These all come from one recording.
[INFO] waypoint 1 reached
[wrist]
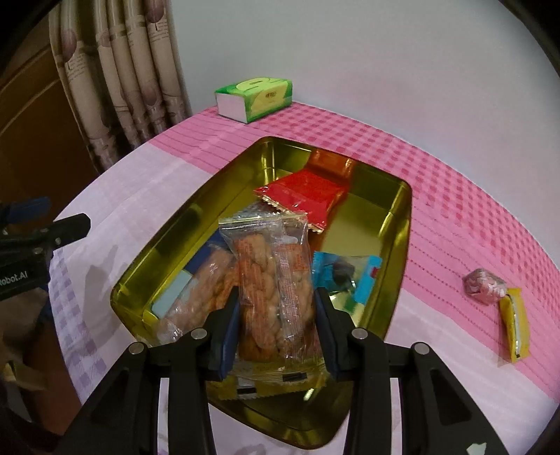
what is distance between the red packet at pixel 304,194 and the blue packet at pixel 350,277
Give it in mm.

75 mm

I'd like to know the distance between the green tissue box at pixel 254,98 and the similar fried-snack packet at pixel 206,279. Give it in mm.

333 mm

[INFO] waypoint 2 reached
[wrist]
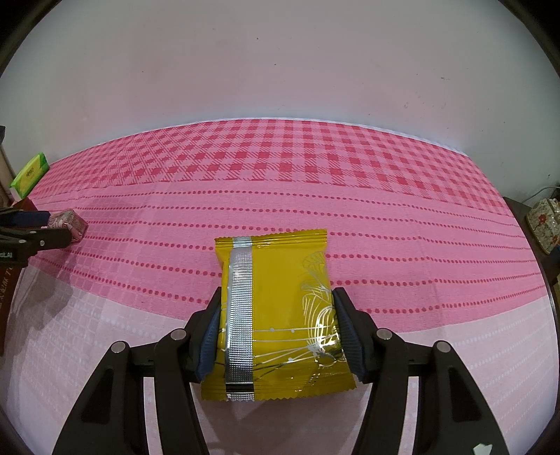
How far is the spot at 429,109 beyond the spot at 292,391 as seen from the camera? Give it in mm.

166 mm

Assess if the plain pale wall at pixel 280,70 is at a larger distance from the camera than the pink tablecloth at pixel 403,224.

yes

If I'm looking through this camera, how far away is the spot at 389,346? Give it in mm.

66 mm

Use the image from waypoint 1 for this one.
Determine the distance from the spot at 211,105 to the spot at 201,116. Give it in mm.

302 mm

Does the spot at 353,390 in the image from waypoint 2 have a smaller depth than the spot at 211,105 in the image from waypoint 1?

yes

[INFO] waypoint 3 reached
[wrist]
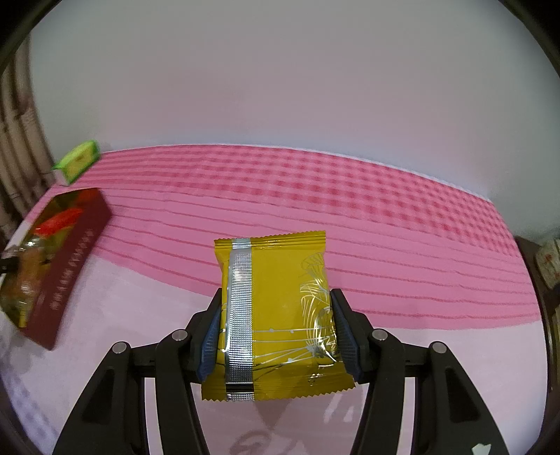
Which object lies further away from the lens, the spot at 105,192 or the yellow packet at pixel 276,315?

the spot at 105,192

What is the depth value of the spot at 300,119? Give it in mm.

326 mm

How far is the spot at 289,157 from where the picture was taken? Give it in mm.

338 mm

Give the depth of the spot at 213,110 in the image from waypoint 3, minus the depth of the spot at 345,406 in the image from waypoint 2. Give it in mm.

254 mm

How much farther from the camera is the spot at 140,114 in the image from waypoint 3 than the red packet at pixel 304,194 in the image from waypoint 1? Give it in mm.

176 mm

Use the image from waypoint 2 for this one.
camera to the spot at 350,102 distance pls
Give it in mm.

266 mm

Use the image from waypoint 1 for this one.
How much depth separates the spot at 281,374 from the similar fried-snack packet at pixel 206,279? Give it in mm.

33 mm

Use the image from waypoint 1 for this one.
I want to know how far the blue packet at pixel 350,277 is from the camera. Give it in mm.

153 mm

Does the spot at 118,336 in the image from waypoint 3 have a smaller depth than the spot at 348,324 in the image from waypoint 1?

no

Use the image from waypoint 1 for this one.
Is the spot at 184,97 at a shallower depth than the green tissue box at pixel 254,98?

no

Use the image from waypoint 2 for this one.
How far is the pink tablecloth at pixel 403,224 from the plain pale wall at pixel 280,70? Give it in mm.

260 mm

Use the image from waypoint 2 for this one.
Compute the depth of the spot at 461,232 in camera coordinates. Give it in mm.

155 mm

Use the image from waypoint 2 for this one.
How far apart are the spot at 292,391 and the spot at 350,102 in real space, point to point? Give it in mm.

344 mm

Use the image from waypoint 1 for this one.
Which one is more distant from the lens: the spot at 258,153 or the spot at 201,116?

the spot at 201,116

